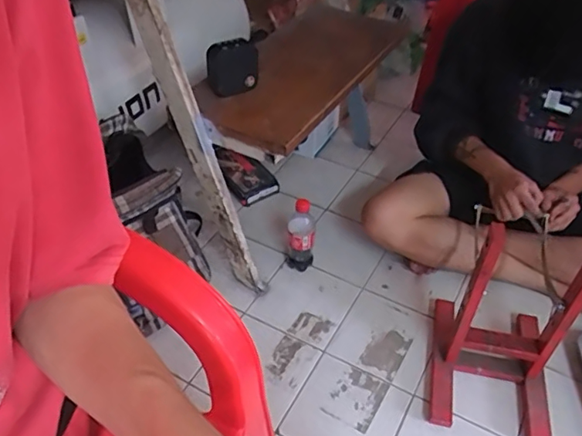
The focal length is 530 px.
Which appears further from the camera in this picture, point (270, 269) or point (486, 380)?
point (270, 269)

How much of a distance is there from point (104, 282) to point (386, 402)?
845mm

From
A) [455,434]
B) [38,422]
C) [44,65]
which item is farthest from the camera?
[455,434]

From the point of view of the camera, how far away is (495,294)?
4.623 feet

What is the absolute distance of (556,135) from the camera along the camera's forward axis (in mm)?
1399

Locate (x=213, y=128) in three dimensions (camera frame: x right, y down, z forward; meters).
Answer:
(-0.155, -0.179, 1.069)

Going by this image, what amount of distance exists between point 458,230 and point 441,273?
12.1 centimetres

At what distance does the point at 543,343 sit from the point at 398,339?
30.6 centimetres

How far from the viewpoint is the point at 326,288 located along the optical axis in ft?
4.33

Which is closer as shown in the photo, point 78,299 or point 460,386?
point 78,299

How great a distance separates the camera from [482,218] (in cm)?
130.2

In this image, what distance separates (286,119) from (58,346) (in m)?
0.84

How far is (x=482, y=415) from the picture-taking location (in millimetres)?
1065

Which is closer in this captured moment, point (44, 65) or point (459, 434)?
point (44, 65)

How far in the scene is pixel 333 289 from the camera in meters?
1.32

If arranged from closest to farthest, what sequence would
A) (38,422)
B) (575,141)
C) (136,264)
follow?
(38,422), (136,264), (575,141)

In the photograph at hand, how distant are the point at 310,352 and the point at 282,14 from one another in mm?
1525

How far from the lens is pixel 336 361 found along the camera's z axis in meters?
1.15

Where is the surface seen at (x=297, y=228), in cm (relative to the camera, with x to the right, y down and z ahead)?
(1.6, 2.5, 128.8)

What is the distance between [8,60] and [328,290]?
1.12m

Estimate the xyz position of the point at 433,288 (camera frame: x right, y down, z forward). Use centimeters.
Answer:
(37.1, 18.3, 136.5)

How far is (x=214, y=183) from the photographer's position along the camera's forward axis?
1.13 m

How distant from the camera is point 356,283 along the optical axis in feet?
4.42
